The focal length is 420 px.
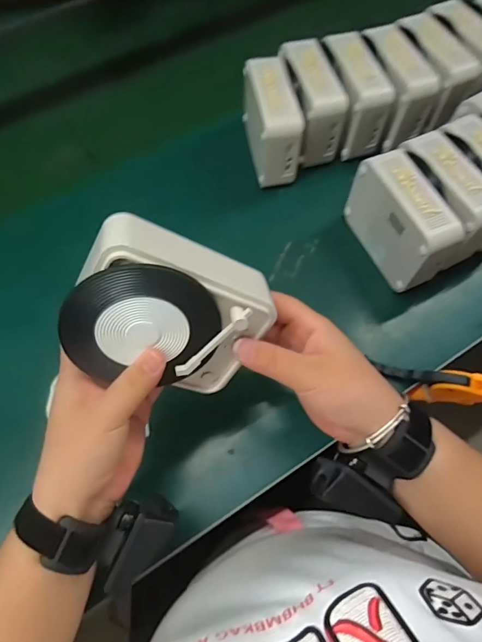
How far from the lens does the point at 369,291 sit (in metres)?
0.48

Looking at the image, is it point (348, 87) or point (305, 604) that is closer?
point (305, 604)

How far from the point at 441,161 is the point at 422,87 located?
120 mm

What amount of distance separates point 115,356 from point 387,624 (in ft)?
0.73

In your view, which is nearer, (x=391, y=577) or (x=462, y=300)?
(x=391, y=577)

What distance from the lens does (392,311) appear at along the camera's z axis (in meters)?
0.47

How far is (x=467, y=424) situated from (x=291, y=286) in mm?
1318

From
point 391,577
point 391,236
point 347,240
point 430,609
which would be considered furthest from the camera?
point 347,240

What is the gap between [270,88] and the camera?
478mm

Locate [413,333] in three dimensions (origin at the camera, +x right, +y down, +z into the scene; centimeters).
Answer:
(19.1, 1.4, 46.3)

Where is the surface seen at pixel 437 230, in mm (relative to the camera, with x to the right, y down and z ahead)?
(185, -86, 394)

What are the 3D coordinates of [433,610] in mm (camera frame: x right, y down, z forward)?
(105, 159, 229)

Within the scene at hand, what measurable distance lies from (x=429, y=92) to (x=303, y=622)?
54.2 cm

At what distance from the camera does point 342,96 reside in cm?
47.7

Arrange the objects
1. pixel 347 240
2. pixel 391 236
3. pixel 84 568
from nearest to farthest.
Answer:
pixel 84 568, pixel 391 236, pixel 347 240

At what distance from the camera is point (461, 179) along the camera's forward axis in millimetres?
417

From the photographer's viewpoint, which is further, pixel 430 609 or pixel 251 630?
pixel 251 630

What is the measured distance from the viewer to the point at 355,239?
506 mm

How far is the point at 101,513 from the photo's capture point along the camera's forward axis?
0.29 meters

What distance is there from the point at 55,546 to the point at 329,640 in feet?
0.58

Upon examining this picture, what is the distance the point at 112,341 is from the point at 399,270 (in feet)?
1.05

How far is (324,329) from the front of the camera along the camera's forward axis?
1.033 ft

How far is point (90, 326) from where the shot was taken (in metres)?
0.26
